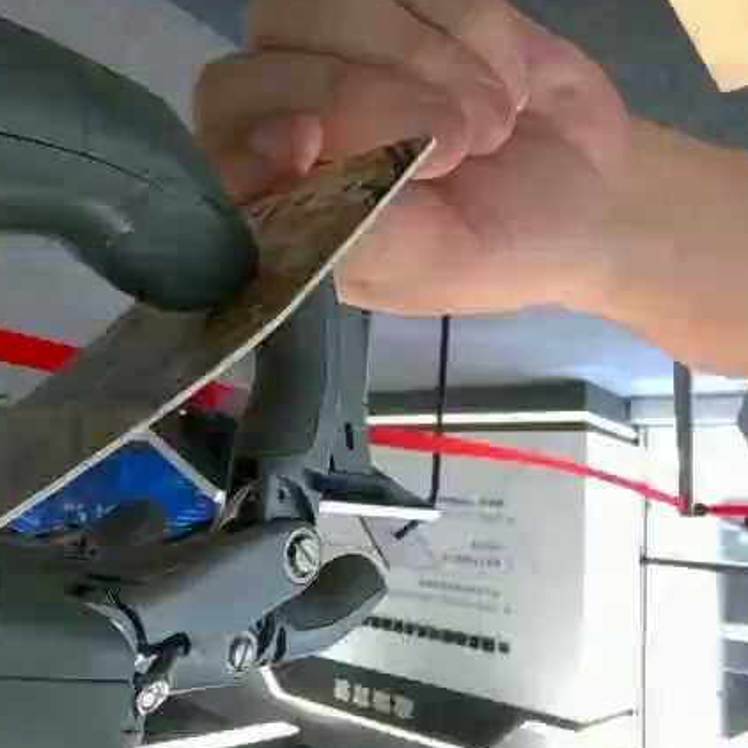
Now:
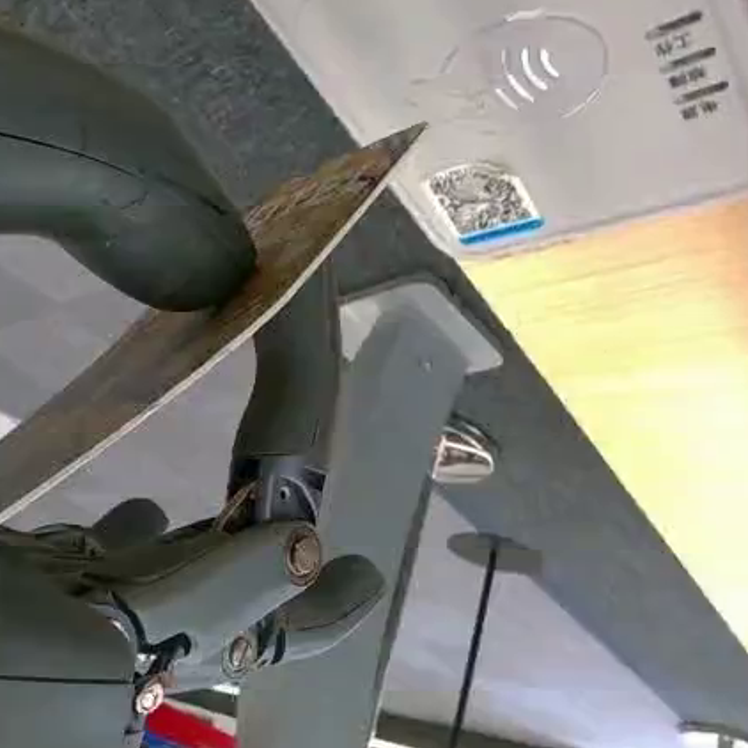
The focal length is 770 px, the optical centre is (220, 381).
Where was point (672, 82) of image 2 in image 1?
out of view
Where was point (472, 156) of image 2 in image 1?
out of view
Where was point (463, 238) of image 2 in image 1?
out of view
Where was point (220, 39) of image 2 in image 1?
out of view
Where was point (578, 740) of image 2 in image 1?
[552, 366]
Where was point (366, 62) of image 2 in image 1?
out of view
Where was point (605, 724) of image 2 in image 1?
[574, 343]
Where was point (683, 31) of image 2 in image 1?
out of view
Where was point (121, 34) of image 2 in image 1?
out of view
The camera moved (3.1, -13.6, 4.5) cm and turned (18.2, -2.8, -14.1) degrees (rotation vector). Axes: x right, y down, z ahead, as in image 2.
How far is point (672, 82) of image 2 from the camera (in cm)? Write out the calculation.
Same point in image 1: out of view, so can't triangulate
Depth by eye ≈ 14.3 cm
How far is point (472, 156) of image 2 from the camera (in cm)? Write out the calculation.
Same point in image 1: out of view, so can't triangulate
Depth by eye ≈ 17.3 cm
